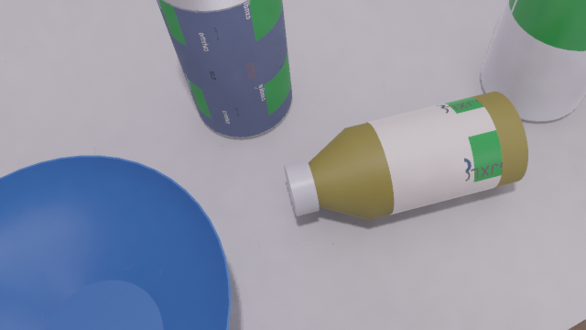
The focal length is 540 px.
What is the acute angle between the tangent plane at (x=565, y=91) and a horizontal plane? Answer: 90 degrees
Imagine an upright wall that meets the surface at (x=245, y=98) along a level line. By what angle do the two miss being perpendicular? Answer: 90 degrees
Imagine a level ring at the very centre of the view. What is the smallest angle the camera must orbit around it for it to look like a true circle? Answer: 29 degrees
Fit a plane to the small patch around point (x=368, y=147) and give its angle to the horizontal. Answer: 1 degree
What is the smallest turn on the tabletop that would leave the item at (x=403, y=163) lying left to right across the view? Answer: 14 degrees
